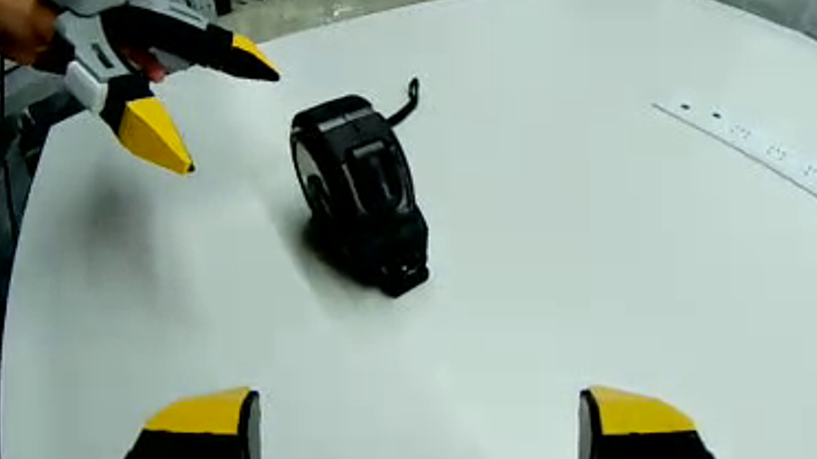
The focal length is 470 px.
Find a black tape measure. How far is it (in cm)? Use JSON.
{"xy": [367, 227], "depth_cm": 23.1}
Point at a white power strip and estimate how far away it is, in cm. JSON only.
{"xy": [758, 154], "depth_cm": 33.0}
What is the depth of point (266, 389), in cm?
19.6
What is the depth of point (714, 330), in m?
0.202
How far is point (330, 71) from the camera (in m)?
0.504
